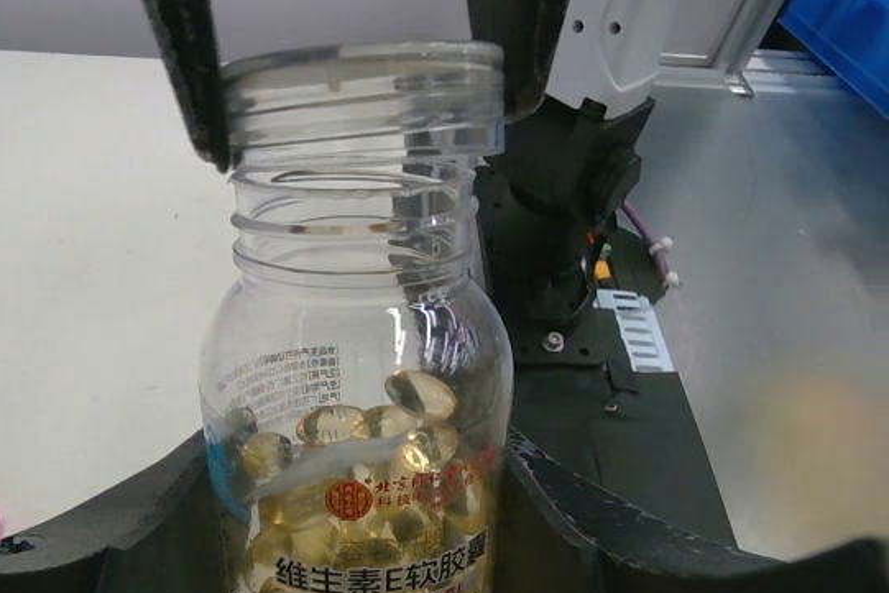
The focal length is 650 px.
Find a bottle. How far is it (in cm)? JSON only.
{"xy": [357, 363], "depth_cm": 9.1}
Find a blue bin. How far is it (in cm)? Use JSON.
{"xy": [840, 7], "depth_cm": 64.1}
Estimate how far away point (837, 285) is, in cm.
47.9
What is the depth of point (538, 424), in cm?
38.1
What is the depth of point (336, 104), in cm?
7.8
